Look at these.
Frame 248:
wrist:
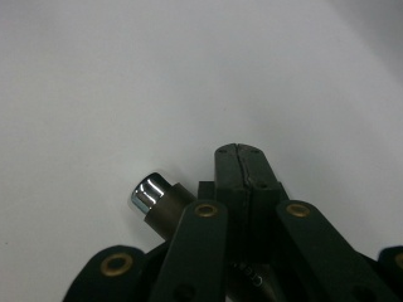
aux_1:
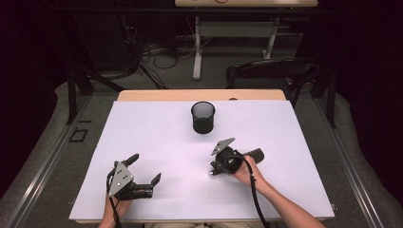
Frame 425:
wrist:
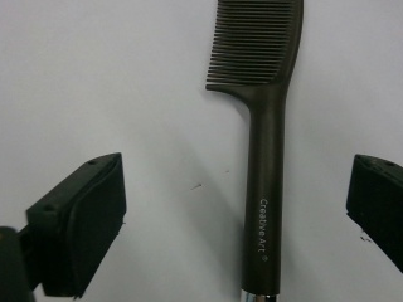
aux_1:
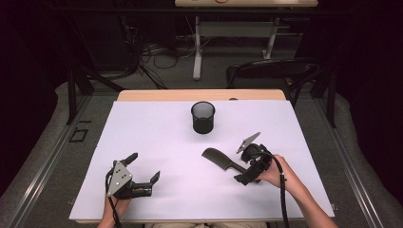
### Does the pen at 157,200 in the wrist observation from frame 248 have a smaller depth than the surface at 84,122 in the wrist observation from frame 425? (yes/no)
yes

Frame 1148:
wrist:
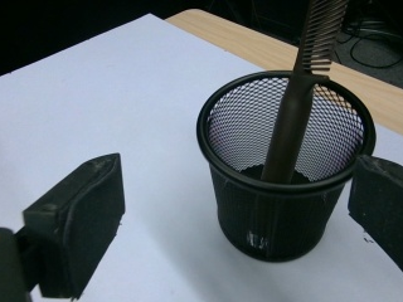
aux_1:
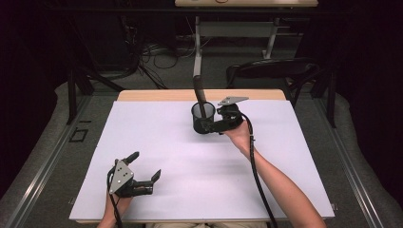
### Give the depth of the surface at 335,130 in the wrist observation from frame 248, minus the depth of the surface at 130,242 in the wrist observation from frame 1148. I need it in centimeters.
-8.9 centimetres

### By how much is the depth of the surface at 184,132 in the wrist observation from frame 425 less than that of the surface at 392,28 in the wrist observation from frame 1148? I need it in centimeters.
128.1 centimetres

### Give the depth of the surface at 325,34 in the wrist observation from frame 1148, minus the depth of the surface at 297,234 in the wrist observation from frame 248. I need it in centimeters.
8.0 centimetres

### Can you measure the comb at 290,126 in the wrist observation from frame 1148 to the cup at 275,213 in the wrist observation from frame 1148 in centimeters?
4.7 centimetres

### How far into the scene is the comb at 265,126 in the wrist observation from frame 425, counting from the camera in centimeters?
14.4 centimetres

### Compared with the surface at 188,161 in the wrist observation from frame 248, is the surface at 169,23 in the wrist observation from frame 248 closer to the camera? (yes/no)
no

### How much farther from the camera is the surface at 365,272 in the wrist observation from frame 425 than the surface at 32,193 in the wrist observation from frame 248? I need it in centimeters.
2.4 centimetres

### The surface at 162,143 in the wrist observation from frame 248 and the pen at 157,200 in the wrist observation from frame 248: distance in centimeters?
3.9 centimetres

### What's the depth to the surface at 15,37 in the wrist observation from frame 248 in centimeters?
14.8 centimetres

